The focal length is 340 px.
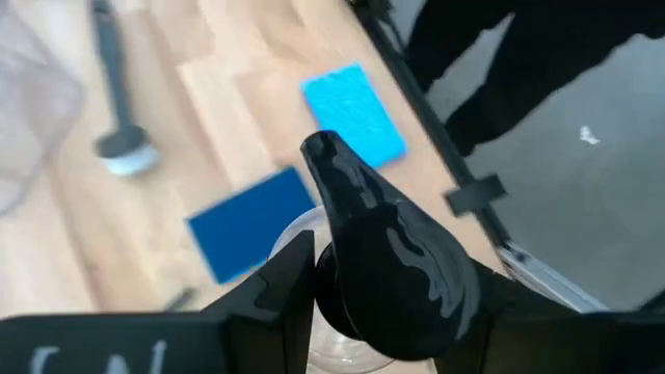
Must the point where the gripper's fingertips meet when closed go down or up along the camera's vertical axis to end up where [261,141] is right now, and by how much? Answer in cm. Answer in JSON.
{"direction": "up", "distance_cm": 6.6}

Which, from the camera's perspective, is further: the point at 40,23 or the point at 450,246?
the point at 40,23

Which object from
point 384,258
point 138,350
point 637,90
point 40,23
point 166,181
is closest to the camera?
point 138,350

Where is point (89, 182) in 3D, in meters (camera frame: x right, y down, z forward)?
(-0.221, -0.007, 0.300)

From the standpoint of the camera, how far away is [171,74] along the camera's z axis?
335 millimetres

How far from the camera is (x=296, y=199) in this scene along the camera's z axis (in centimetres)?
30.2

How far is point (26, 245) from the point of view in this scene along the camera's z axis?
0.282m

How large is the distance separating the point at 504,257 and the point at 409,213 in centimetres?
29.0

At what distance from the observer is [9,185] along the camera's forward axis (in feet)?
0.961

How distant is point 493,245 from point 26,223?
0.419m

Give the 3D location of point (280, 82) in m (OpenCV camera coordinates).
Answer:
(-0.056, -0.110, 0.344)

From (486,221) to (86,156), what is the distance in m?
0.380

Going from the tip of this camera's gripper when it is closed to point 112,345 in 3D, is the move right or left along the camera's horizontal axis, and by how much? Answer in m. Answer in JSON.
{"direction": "left", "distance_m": 0.033}

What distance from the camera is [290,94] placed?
1.120 feet

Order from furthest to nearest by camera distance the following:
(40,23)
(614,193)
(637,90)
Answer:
(637,90) > (614,193) > (40,23)

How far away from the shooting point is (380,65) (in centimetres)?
36.1

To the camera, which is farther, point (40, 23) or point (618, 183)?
point (618, 183)

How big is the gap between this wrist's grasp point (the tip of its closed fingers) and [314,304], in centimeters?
2.6

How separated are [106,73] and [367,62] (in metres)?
0.262

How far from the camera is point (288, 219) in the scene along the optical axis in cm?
29.6

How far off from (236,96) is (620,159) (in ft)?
4.936

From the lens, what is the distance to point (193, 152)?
1.038ft

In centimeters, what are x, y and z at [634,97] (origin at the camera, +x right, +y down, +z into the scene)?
(120.9, -37.7, 134.5)

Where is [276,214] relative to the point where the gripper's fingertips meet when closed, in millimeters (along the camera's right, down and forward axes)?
(-61, 2, 187)

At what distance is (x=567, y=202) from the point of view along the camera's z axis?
1.195 m

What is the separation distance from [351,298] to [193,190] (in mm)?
275

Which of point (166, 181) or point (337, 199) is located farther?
point (166, 181)
